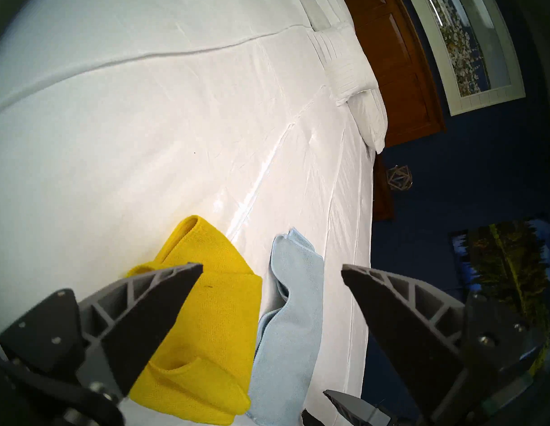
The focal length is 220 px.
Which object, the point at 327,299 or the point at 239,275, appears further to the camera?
the point at 327,299

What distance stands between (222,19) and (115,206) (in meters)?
0.423

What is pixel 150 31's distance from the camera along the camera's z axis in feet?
0.669

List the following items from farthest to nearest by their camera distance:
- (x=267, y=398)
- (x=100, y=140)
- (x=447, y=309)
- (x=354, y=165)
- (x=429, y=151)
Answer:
(x=429, y=151), (x=354, y=165), (x=267, y=398), (x=100, y=140), (x=447, y=309)

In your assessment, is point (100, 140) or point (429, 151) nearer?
point (100, 140)

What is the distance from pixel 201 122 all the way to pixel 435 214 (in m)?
1.981

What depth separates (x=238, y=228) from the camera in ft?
0.869

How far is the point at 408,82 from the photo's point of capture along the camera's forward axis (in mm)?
1476

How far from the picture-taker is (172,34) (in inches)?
9.34

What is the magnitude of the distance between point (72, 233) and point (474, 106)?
230.8 centimetres

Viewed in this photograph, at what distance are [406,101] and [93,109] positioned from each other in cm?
202.5

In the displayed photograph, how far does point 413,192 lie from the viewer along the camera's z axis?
1.905 metres

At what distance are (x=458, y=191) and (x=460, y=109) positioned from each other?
670mm

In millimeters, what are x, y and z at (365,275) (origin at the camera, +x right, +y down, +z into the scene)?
(39, 27, 92)

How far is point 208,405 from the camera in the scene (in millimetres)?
151

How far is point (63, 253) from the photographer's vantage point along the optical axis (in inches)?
4.60

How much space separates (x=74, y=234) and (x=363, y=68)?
4.028 feet

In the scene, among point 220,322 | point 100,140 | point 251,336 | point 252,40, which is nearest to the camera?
point 100,140

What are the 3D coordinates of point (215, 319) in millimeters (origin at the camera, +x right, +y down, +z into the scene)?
(-52, 93, 184)

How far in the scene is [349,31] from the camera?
91.8 centimetres

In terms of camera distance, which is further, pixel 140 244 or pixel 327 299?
pixel 327 299

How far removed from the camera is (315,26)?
3.129ft

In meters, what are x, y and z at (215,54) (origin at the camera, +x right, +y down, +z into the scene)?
(-0.095, -0.254, 0.317)
